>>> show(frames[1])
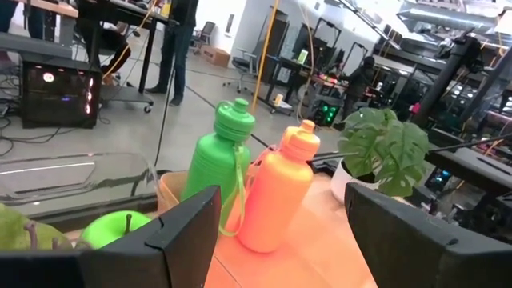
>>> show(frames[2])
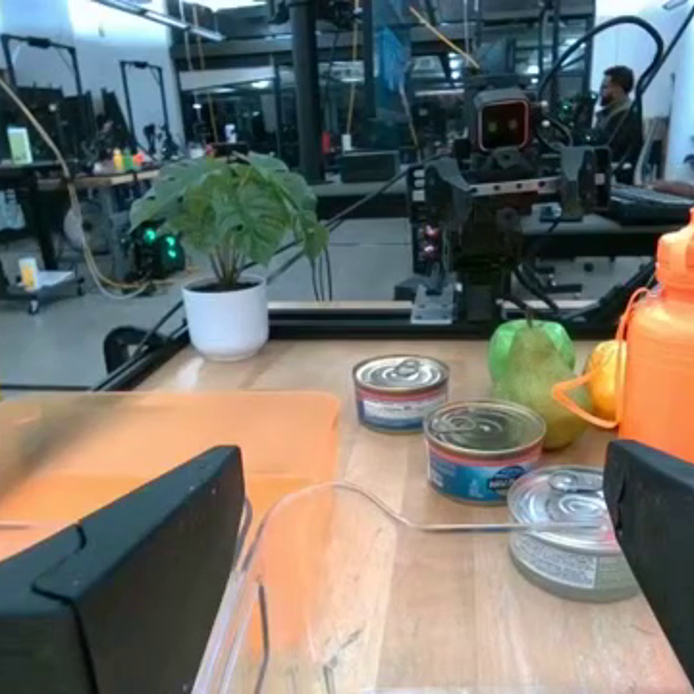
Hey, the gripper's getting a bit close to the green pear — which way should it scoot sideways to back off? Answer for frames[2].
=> Left
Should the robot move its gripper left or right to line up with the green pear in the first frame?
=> Left
